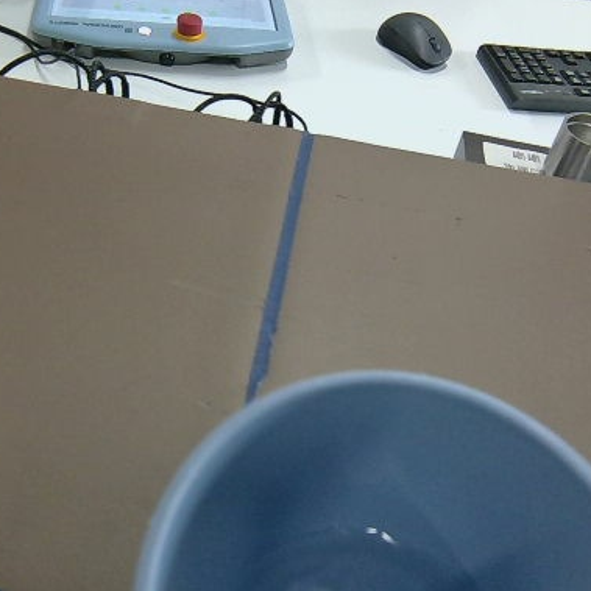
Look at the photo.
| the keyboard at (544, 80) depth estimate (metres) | 0.893 |
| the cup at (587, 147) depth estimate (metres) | 0.606 |
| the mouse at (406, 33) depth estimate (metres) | 0.914 |
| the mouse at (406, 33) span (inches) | 3.7 |
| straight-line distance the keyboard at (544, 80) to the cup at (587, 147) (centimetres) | 32.6 |
